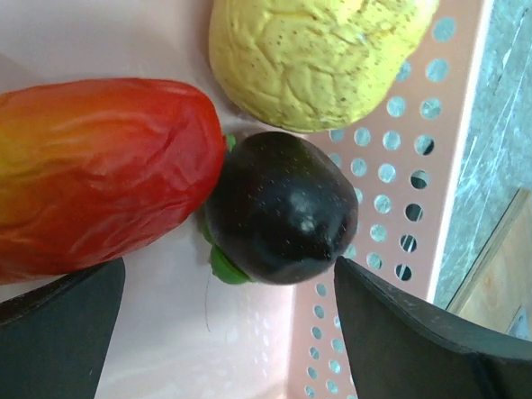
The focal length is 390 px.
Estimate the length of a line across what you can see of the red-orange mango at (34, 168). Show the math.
Real span: about 5.2 cm
Opposite edges: (20, 90), (53, 275)
Span in the image = sqrt((53 - 20)^2 + (275 - 90)^2) = 188 px
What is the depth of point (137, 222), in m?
0.117
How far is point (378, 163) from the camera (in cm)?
18.1
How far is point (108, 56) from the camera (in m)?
0.142
